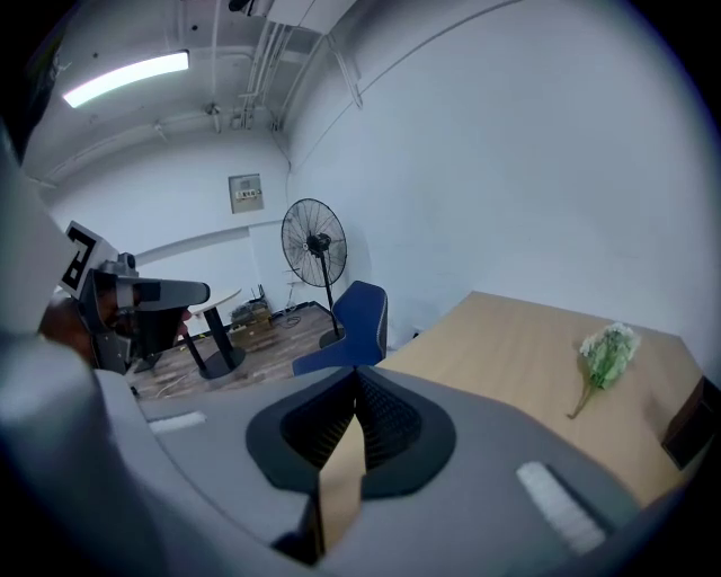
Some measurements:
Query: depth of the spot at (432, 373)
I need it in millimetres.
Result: Estimated at 361 mm.
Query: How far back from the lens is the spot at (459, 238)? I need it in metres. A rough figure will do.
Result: Roughly 0.74 m.
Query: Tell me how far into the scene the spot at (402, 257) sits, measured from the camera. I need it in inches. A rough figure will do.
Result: Roughly 43 in from the viewpoint.
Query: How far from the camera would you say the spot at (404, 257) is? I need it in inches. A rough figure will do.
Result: Roughly 42 in.
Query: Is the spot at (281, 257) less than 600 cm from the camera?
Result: Yes
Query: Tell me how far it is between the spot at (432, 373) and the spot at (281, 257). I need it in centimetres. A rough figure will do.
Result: It's about 269 cm.
